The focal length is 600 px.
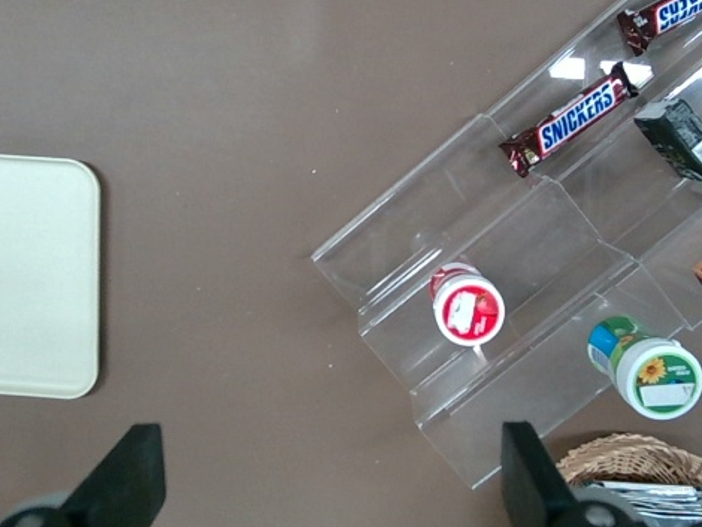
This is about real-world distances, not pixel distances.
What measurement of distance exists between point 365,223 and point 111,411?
1.137 ft

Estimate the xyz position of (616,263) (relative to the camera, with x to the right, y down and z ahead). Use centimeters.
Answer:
(24.1, 0.0, 53.2)

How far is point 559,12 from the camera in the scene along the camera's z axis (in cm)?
55.8

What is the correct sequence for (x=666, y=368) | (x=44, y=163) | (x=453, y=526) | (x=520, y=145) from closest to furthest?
(x=666, y=368) → (x=520, y=145) → (x=44, y=163) → (x=453, y=526)

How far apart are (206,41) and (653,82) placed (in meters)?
0.440

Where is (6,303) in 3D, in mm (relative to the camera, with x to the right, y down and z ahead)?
(-366, 42, 654)

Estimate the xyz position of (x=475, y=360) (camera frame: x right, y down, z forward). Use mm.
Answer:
(115, 89, 550)

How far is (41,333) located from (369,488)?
0.390 meters

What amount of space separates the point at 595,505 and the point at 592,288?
1.331ft

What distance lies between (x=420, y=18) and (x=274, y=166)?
207 millimetres

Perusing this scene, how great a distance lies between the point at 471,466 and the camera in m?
0.530

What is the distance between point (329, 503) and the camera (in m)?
0.671

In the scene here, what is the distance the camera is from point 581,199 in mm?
584

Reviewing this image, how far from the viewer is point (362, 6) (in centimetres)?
56.8

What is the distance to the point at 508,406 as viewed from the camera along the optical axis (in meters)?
0.534

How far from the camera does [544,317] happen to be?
0.597 meters

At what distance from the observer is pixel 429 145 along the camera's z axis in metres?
0.589

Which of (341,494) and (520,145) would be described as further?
(341,494)

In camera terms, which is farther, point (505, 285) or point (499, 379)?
point (505, 285)

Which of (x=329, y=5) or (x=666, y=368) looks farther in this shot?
(x=329, y=5)

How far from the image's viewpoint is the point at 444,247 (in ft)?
1.969

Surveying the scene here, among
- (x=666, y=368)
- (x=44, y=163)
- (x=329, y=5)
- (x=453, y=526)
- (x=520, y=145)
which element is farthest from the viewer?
(x=453, y=526)

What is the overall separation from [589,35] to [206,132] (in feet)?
1.276
